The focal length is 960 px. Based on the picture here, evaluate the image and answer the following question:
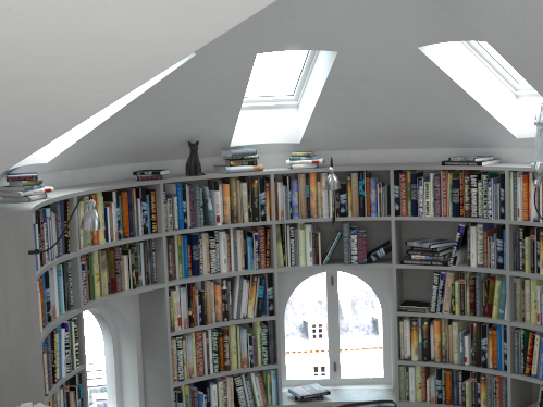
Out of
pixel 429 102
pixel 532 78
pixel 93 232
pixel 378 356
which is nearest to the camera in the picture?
pixel 532 78

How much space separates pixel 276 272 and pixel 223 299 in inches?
18.6

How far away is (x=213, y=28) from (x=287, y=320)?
97.6ft

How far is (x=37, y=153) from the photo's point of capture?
246 inches

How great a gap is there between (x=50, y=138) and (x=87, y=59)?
0.82 metres

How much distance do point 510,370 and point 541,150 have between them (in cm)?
165

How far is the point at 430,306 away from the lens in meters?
7.66

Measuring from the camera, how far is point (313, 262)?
770 cm

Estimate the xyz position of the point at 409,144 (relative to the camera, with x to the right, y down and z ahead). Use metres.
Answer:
(1.10, -0.47, 7.70)

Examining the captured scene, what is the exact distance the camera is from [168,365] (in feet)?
23.7

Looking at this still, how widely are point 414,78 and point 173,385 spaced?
9.44ft

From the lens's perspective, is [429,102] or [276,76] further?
[276,76]

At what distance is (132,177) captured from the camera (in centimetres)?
730

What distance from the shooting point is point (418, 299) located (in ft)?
25.8

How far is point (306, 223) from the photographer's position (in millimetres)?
7751

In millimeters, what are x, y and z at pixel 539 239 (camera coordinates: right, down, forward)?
(1927, 263, 6972)

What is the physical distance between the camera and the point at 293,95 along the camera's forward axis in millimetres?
7634

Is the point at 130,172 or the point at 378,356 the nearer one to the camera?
the point at 130,172

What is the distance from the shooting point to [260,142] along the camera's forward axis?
25.1 feet

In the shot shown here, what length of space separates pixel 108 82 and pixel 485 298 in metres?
4.32

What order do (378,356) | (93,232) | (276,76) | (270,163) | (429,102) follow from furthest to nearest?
(378,356), (276,76), (270,163), (429,102), (93,232)

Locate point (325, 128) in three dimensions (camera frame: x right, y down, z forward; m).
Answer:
(0.43, -0.58, 7.56)
